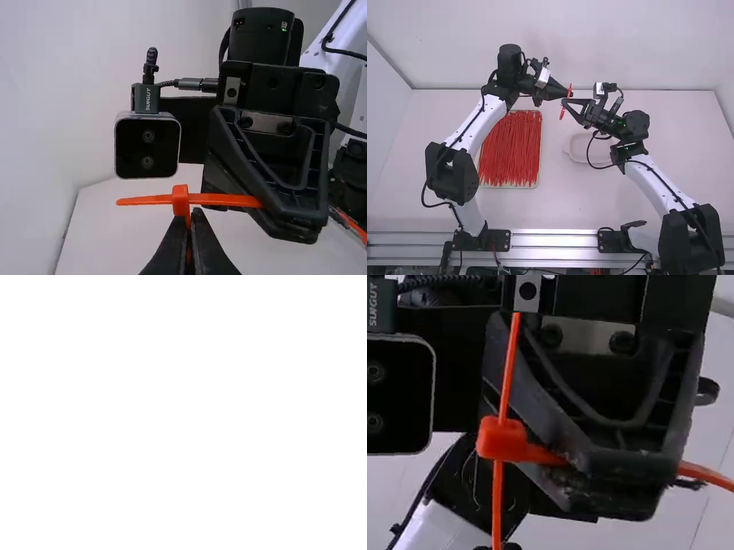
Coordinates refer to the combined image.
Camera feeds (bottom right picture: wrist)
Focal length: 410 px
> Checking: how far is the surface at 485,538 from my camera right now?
~241 mm
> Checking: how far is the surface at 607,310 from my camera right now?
~137 mm
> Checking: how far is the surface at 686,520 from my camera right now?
~846 mm
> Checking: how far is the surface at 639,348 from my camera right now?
~122 mm
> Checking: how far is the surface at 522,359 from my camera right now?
~100 mm
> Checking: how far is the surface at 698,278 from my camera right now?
~130 mm
